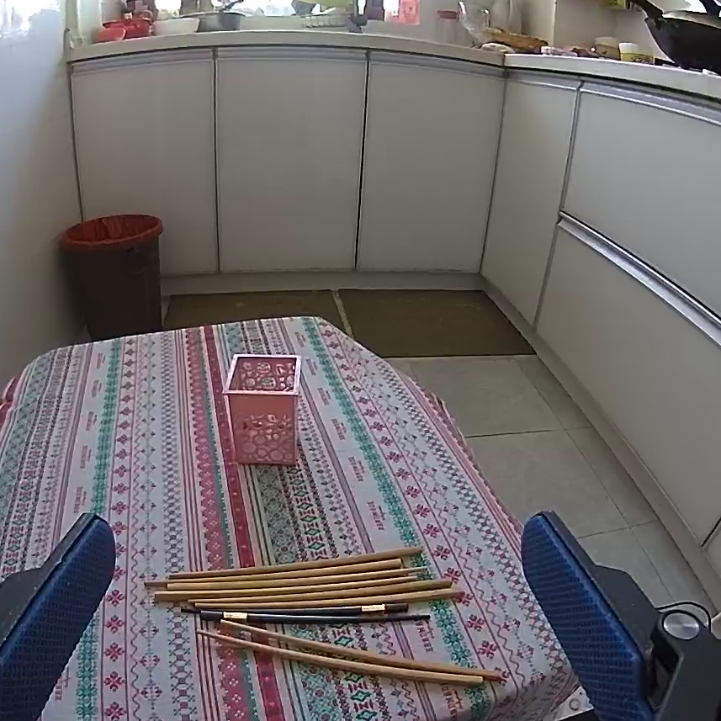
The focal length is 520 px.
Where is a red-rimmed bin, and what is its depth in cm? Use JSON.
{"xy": [109, 254], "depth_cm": 113.2}
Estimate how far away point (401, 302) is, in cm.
155.6
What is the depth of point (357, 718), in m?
0.339
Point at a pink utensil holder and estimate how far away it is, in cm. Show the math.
Position in the image: (268, 425)
Opposite edges: (260, 463), (262, 355)
Span in the image = √((262 − 260)² + (463 − 355)²) = 108 px
Real span ≈ 12.3 cm
Distance = focal length × real span ÷ span in the image = 520 × 12.3 ÷ 108 = 59.2 cm
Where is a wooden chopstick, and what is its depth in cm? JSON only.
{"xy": [268, 649], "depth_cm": 38.7}
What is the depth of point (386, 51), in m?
1.191
